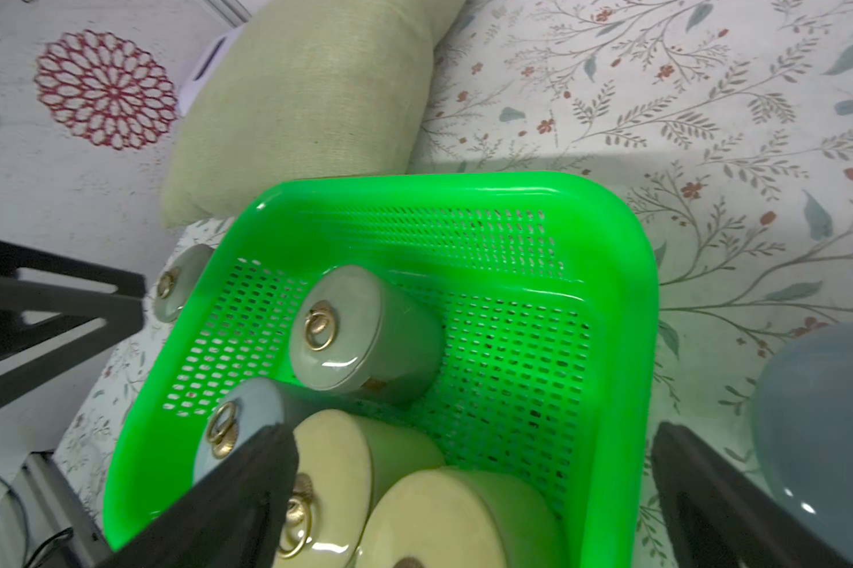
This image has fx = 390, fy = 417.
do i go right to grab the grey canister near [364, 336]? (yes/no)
no
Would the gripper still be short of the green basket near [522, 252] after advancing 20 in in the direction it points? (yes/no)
no
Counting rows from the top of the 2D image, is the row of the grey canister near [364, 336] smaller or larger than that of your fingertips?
smaller
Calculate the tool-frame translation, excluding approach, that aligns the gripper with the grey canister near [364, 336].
left: 6.9 cm / down: 7.3 cm
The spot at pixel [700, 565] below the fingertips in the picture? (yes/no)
yes
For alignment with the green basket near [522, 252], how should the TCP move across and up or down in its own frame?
right: 3.2 cm / down: 4.7 cm
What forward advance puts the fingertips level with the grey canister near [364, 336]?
roughly 12.3 cm
